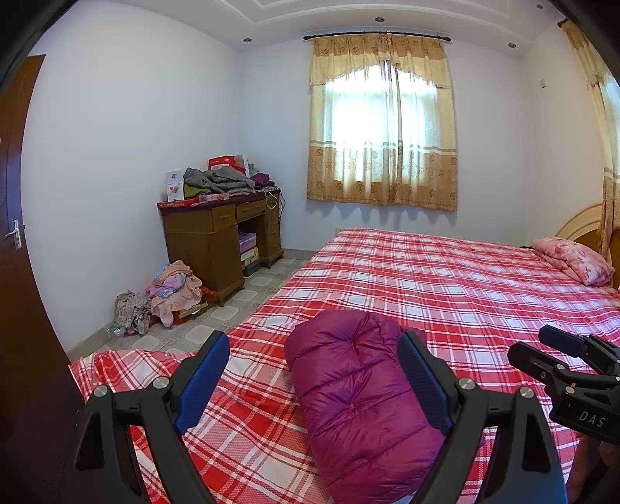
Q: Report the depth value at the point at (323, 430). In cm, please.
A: 23.4
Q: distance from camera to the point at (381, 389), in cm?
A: 27.2
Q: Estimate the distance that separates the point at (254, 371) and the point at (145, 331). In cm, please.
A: 136.9
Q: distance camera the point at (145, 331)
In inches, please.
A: 50.0
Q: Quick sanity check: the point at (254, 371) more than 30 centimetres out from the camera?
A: yes
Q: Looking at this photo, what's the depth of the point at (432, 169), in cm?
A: 184.0
